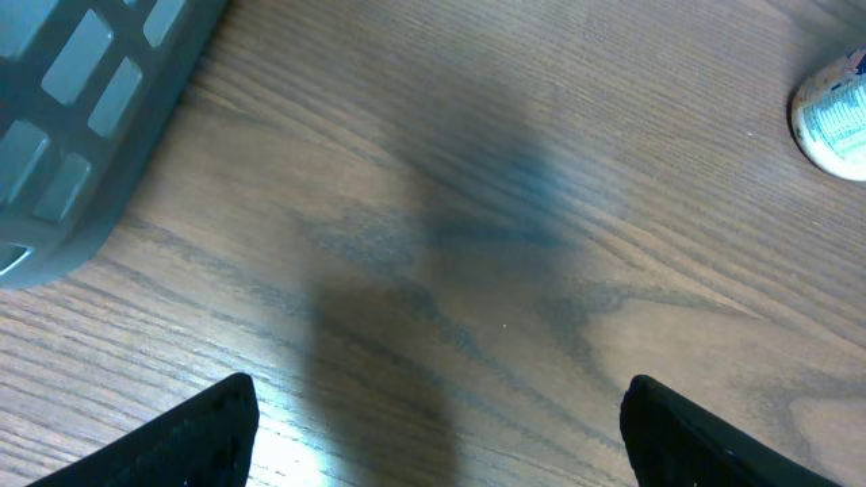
the grey plastic basket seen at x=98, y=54 offset above or below gripper aim (wrist camera)	up 2.6 in
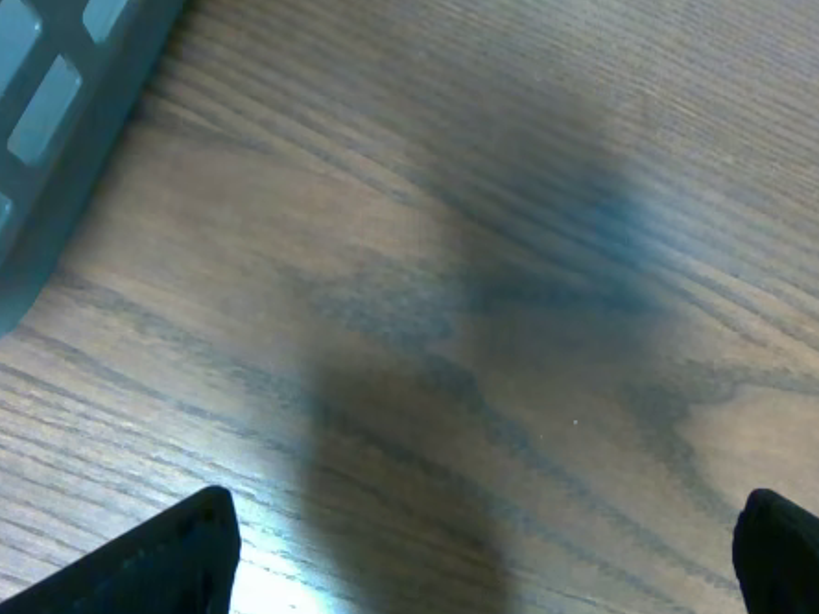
the grey plastic basket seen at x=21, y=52 offset above or below gripper aim (wrist camera)	up 2.6 in
